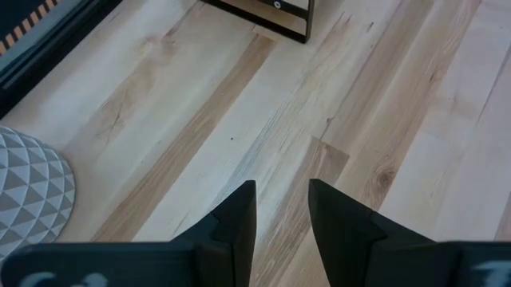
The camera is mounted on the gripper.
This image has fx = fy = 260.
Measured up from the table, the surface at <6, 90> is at 1.7 centimetres.
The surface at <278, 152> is 0.0 centimetres above the table.
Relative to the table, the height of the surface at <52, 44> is 1.8 centimetres.
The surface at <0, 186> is 7.5 centimetres above the table.
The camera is 24.3 centimetres above the table.
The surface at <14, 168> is 6.8 centimetres above the table.
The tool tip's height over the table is 13.4 centimetres.
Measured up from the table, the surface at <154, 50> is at 0.0 centimetres.
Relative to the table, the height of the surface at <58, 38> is 1.8 centimetres.
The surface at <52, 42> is 1.8 centimetres above the table.
